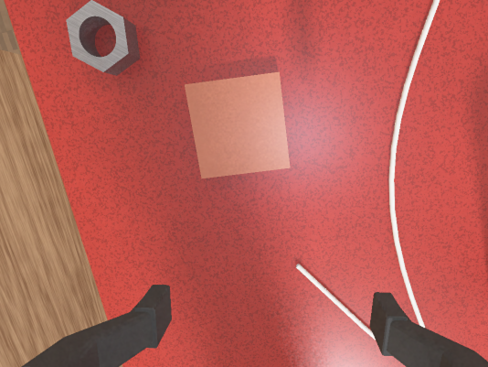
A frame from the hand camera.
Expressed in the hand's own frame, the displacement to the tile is 22mm left, 77mm up and 83mm forward.
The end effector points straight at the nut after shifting 108mm left and 129mm up.
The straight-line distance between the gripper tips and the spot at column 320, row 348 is 132mm.
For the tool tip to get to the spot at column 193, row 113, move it 50mm left, 83mm up and 83mm forward.
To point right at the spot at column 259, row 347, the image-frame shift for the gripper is down.
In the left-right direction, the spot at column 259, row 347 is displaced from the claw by 11mm left.
